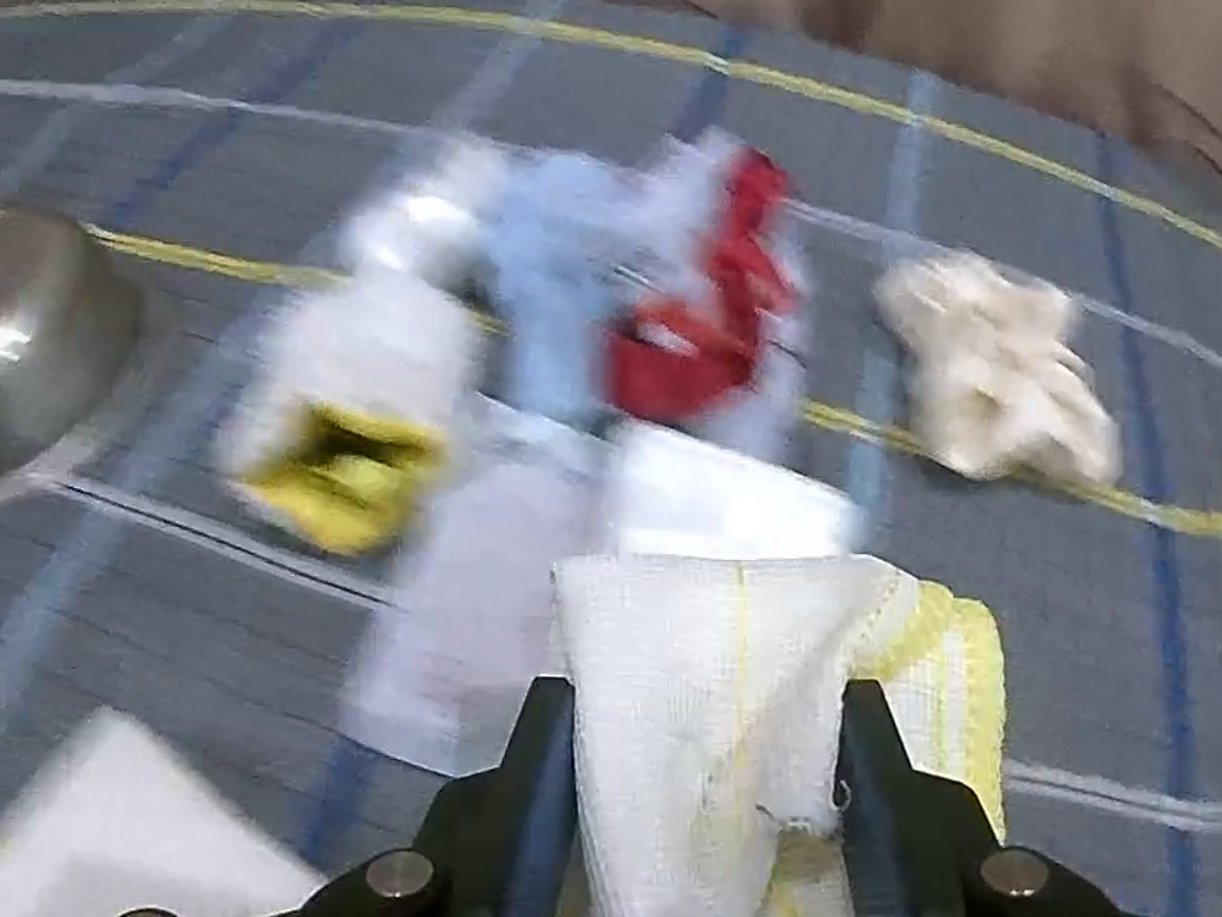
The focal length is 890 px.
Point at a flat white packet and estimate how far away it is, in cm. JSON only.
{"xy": [727, 504], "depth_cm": 21.3}
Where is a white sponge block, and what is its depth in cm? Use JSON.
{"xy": [115, 871], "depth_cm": 13.2}
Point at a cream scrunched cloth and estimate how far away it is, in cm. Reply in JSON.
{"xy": [1001, 367], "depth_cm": 26.4}
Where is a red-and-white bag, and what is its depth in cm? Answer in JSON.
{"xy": [698, 310], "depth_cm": 22.5}
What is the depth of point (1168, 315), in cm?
36.1
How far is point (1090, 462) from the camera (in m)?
0.261
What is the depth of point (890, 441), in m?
0.282
